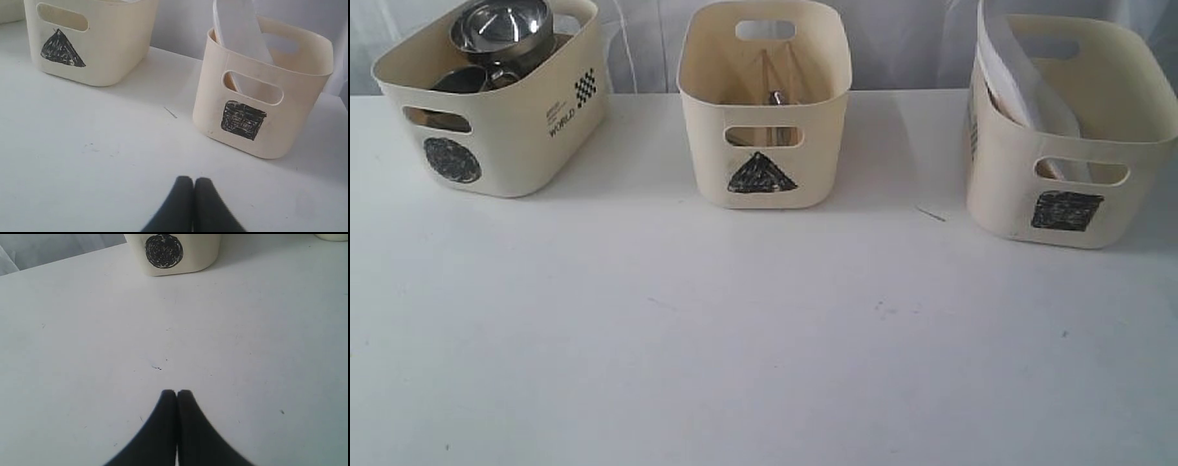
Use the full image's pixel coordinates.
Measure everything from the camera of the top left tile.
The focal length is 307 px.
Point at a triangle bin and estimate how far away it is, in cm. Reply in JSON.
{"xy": [88, 28], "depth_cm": 45.7}
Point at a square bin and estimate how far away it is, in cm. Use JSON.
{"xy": [263, 97], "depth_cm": 43.5}
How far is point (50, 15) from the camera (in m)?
0.471
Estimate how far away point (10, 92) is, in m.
0.462
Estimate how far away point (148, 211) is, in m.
0.325
